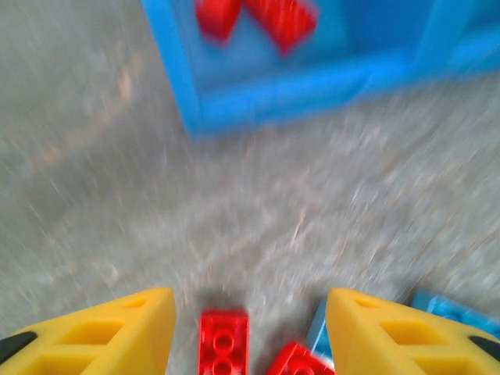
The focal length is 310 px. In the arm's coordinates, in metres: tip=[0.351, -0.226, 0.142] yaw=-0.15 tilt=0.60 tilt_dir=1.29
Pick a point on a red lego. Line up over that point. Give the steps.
Red lego: pixel (223, 349)
Where the gripper would land: (237, 263)
Offset right in the image: about -0.010 m
Offset up in the image: about -0.053 m
Image right, in the arm's axes = (cos(yaw), sin(yaw)) = (cos(-0.15), sin(-0.15)) = (0.989, -0.149)
Image up, in the arm's axes = (-sin(yaw), cos(yaw)) = (0.149, 0.989)
Move = offset right * image right + offset up * image up = -0.010 * (0.989, -0.149) + (-0.053) * (0.149, 0.989) = (-0.018, -0.051) m
New position = tip + move = (0.351, -0.226) + (-0.018, -0.051) = (0.333, -0.277) m
Length of the move = sqrt((-0.018)^2 + (-0.051)^2) = 0.054 m
Lined up to begin with (within 0.02 m)? 0.054 >= 0.02, so no
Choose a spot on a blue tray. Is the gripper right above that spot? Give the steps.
Blue tray: pixel (369, 46)
Where the gripper would land: (237, 263)
Offset right in the image: about 0.096 m
Offset up in the image: about 0.153 m
Image right, in the arm's axes = (cos(yaw), sin(yaw)) = (cos(-0.15), sin(-0.15)) = (0.989, -0.149)
Image up, in the arm's axes = (-sin(yaw), cos(yaw)) = (0.149, 0.989)
Move = offset right * image right + offset up * image up = 0.096 * (0.989, -0.149) + 0.153 * (0.149, 0.989) = (0.118, 0.137) m
New position = tip + move = (0.351, -0.226) + (0.118, 0.137) = (0.469, -0.089) m
Length of the move = sqrt(0.118^2 + 0.137^2) = 0.181 m
Lined up (within 0.02 m)? 0.181 >= 0.02, so no
